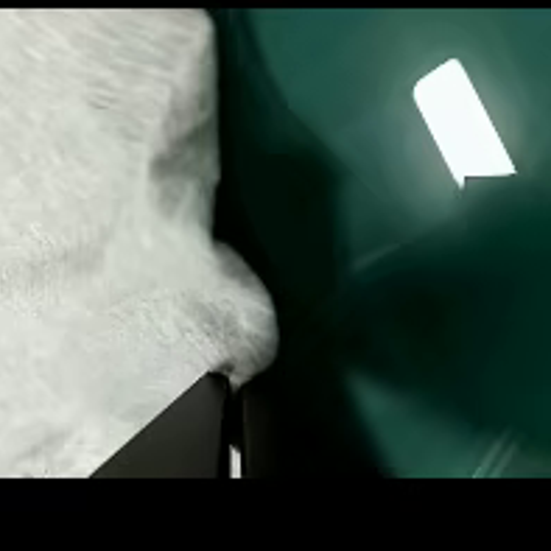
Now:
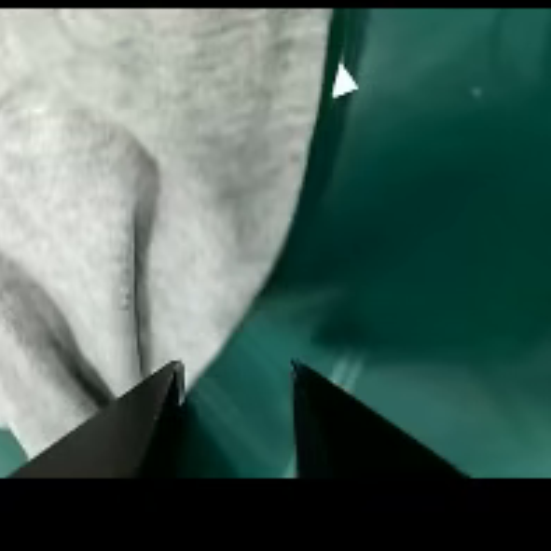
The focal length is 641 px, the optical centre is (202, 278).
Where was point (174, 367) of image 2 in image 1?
on the gripper
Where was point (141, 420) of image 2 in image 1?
on the gripper
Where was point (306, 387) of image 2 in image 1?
on the gripper
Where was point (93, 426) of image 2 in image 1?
on the gripper
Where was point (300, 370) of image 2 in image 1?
on the gripper
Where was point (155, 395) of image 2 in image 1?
on the gripper
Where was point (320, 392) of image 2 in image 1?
on the gripper
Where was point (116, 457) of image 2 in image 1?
on the gripper
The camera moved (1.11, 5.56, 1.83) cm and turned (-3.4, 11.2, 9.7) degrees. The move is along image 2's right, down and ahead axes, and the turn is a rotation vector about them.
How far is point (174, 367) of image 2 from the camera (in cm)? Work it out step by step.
Same point in image 1: it moves with the camera, so can't triangulate
Depth by eye ≈ 16.2 cm
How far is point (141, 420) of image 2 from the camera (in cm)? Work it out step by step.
Same point in image 1: it moves with the camera, so can't triangulate
Depth by eye ≈ 12.9 cm
